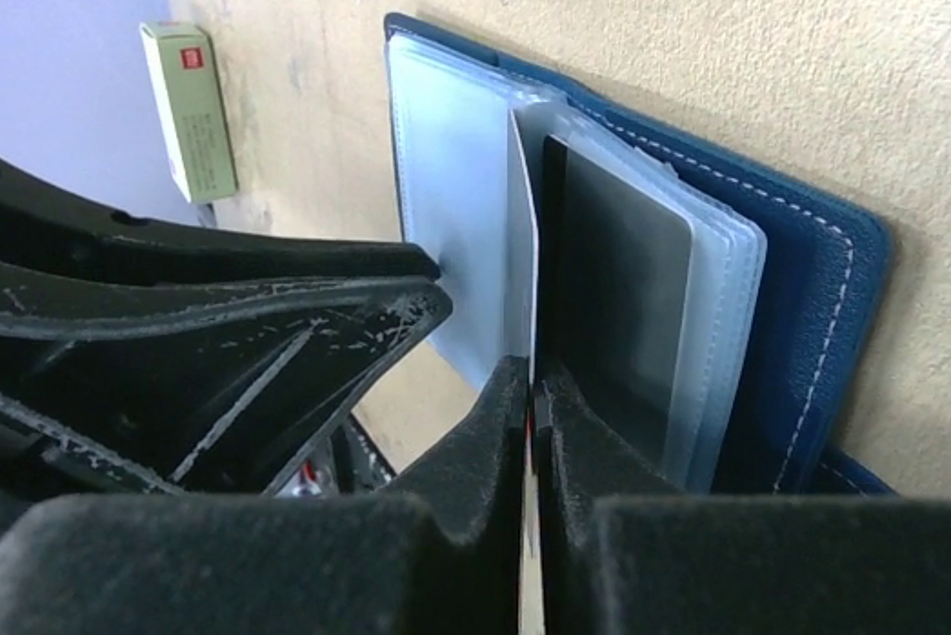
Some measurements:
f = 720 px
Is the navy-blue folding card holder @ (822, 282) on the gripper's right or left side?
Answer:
right
